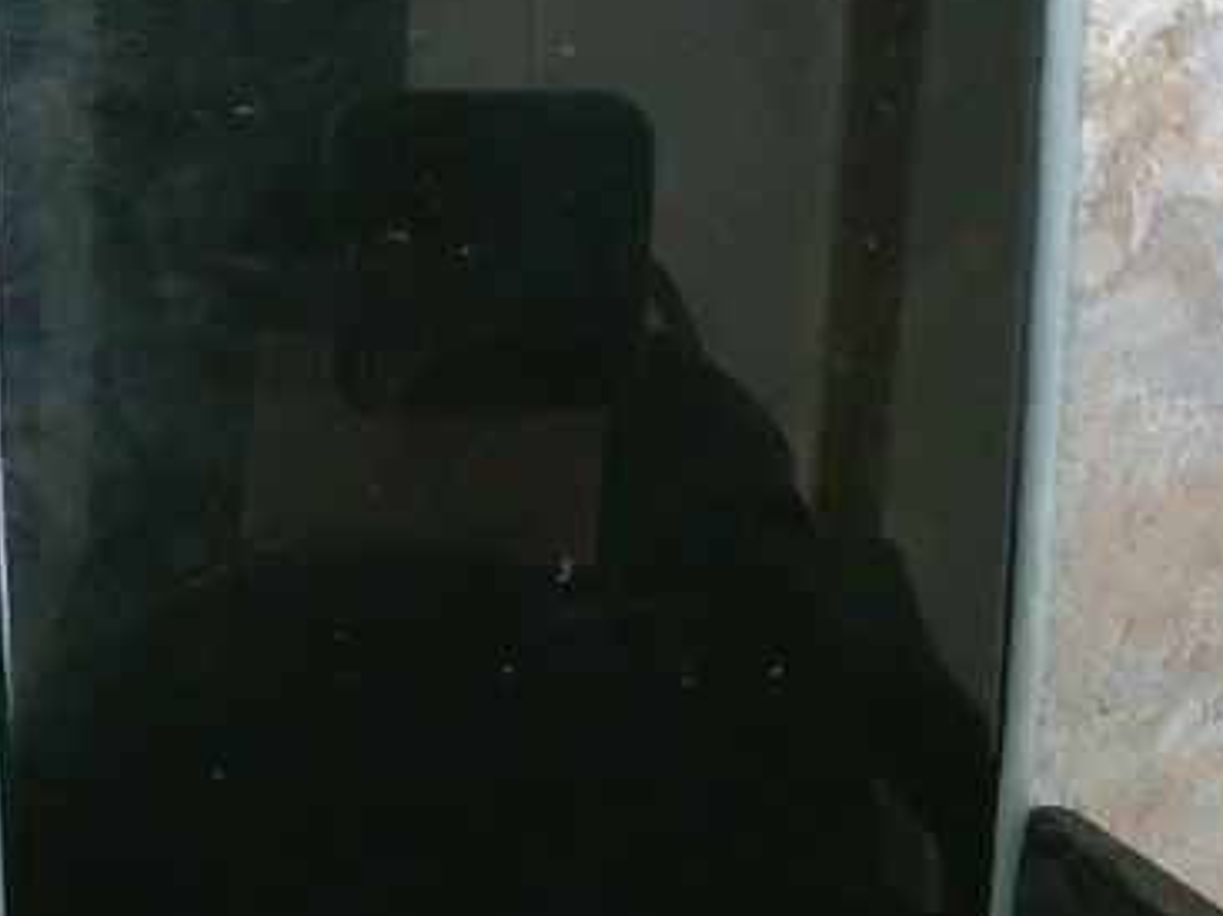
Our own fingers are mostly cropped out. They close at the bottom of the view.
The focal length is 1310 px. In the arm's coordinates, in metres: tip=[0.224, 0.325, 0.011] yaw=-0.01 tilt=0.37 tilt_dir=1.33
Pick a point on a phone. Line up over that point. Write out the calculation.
Phone: pixel (509, 28)
Spot straight below the gripper: (508, 884)
Gap right in the picture ≈ 0.000 m
Gap up in the picture ≈ 0.061 m
Picture right, in the arm's axes = (cos(yaw), sin(yaw)) = (cos(-0.01), sin(-0.01)) = (1.000, -0.010)
Picture up, in the arm's axes = (-sin(yaw), cos(yaw)) = (0.010, 1.000)
Move = gap right × picture right + gap up × picture up = 0.000 × (1.000, -0.010) + 0.061 × (0.010, 1.000) = (0.001, 0.061) m
Goal = tip + move = (0.224, 0.325) + (0.001, 0.061) = (0.225, 0.386) m
Length of the move = √(0.001² + 0.061²) = 0.061 m
Already lined up (within 0.02 m)? 0.061 ≥ 0.02, so no
